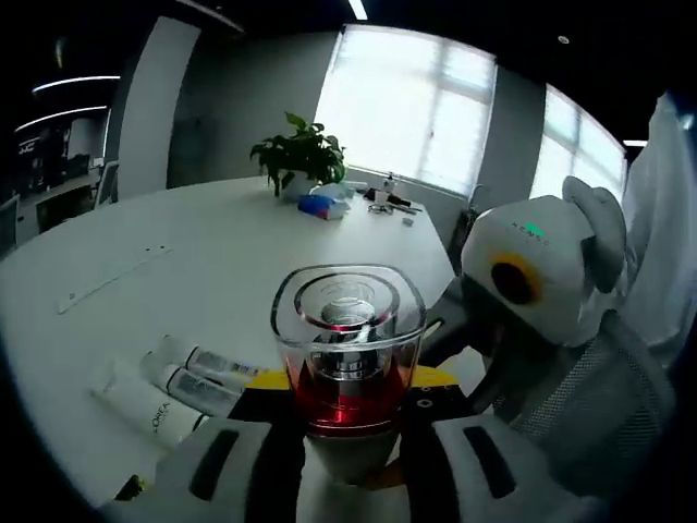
What's the straight distance from the white table at 218,251 over to the potted plant at 300,153?
~0.557 meters
What's the depth to the skincare bottle at 349,360?
~0.061 meters
From the camera's viewpoint, is the potted plant at 300,153 closer in than the spot at 459,158?
yes
Camera distance of the spot at 550,267?
~0.062 meters
Estimate depth: the white table at 218,251.
~0.394 meters
distance from camera to the spot at 344,71?
~1.906 meters
From where this photo was taken, how far away is the spot at 525,398?
~0.080 meters
Which one's nearer, the spot at 463,140 or the spot at 442,357?
the spot at 442,357
